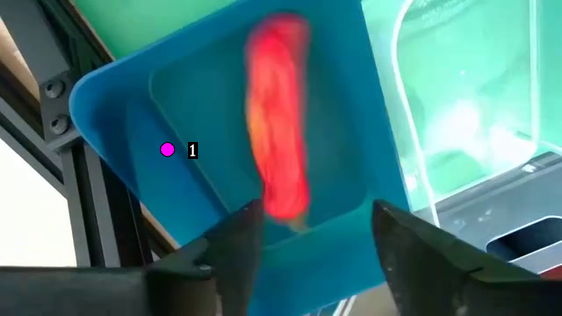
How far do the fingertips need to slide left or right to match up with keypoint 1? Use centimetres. 8.5 centimeters left
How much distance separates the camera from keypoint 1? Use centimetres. about 18.1 centimeters
